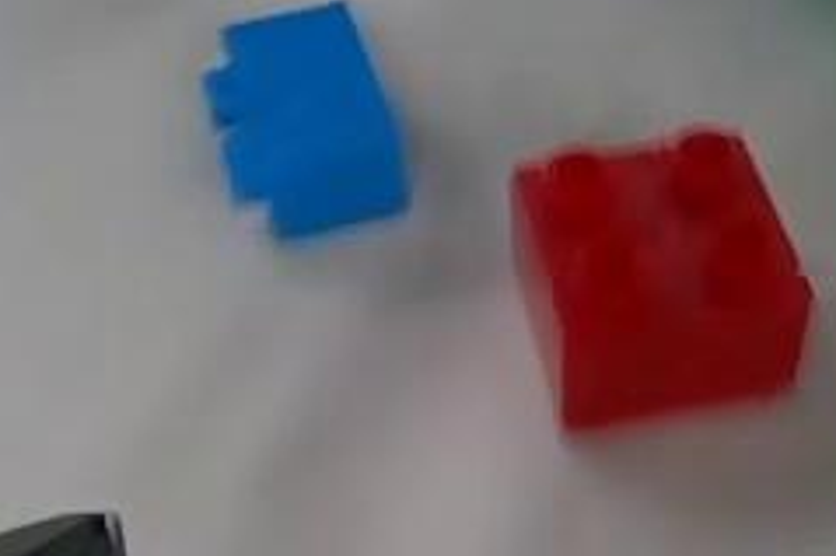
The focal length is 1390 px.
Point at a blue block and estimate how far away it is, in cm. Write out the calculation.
Position in the image: (299, 110)
Edge pixels: (278, 13), (331, 227)
Apparent size = √((331 − 278)² + (227 − 13)²) = 220 px
Physical size ≈ 3.3 cm
Depth = focal length × physical size / apparent size = 1390 × 3.3 / 220 = 20.9 cm
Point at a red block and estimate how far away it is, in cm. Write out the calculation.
Position in the image: (666, 284)
Edge pixels: (641, 148), (687, 406)
Apparent size = √((687 − 641)² + (406 − 148)²) = 262 px
Physical size ≈ 3.4 cm
Depth = focal length × physical size / apparent size = 1390 × 3.4 / 262 = 18.0 cm
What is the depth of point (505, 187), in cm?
20.7
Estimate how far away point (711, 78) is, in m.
0.219
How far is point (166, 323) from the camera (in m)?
0.195
